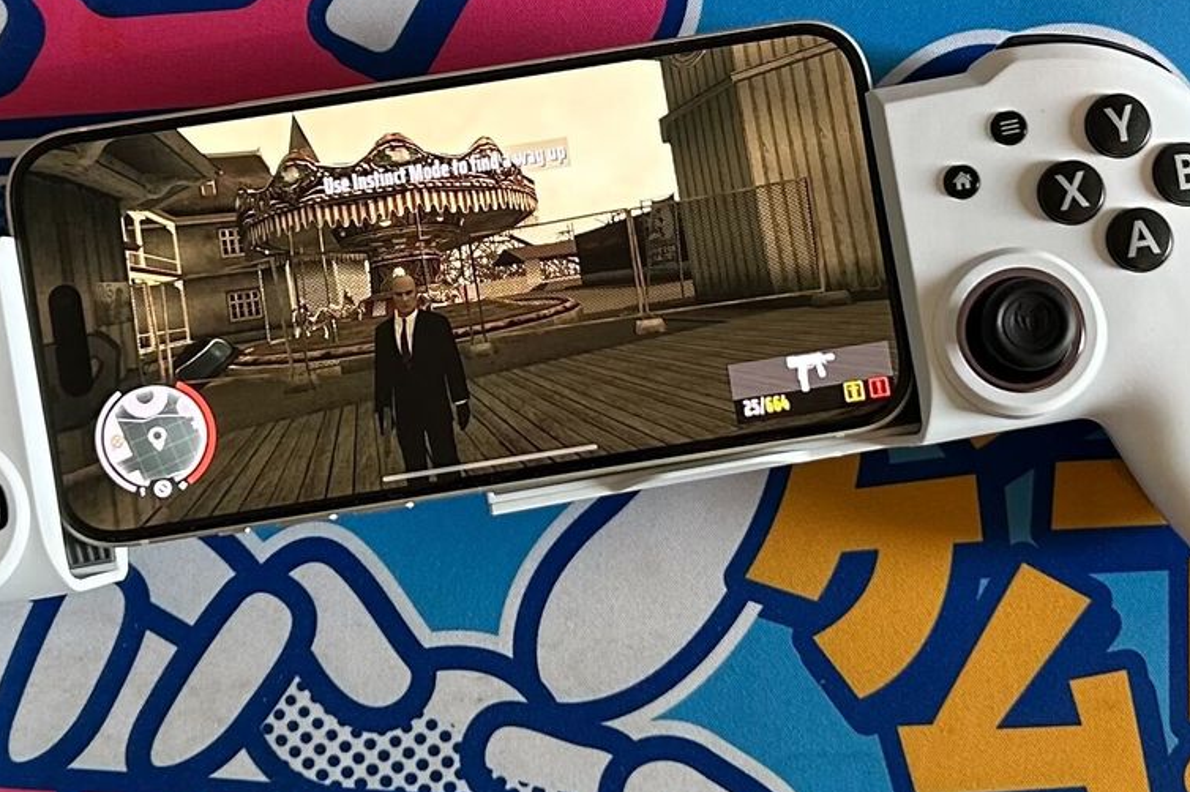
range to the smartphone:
302mm.
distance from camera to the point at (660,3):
342mm.
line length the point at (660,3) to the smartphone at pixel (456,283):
80mm.
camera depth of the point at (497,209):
303mm.
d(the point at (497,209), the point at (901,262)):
72mm.
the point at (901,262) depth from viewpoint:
304mm.
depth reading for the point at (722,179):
304mm.
